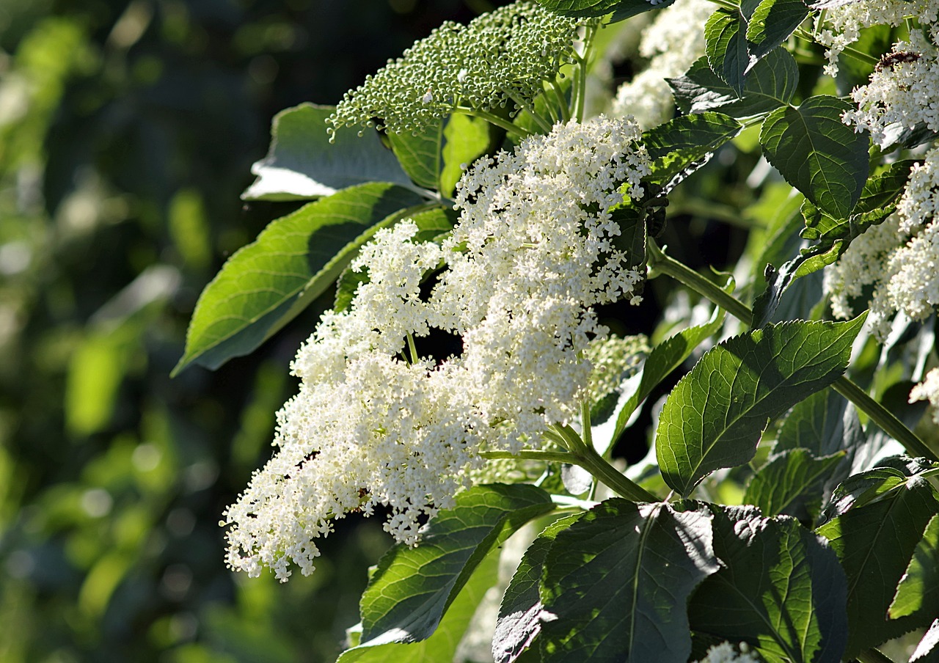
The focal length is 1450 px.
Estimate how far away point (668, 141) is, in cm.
39.5
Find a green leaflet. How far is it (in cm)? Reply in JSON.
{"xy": [287, 270], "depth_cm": 50.7}
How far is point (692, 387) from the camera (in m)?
0.380
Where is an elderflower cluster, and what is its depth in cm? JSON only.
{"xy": [475, 392], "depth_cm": 37.2}
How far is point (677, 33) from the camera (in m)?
0.540
